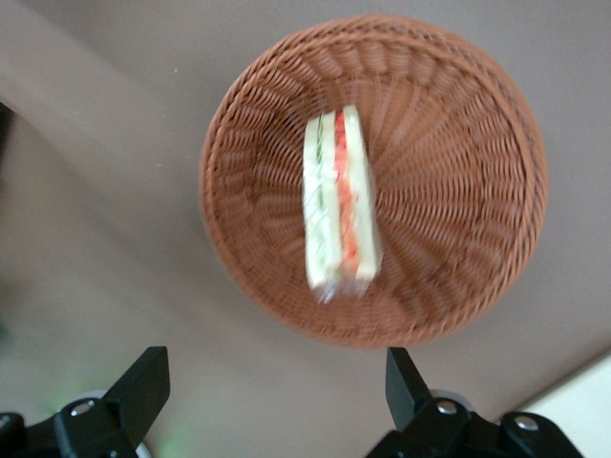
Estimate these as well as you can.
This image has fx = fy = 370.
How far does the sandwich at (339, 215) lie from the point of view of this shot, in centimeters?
27.5 centimeters from the camera.
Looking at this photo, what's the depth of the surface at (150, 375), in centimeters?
Depth: 13.1 centimeters.
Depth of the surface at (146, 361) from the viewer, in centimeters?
About 13.2 centimeters.
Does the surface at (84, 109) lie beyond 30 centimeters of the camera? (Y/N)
Y
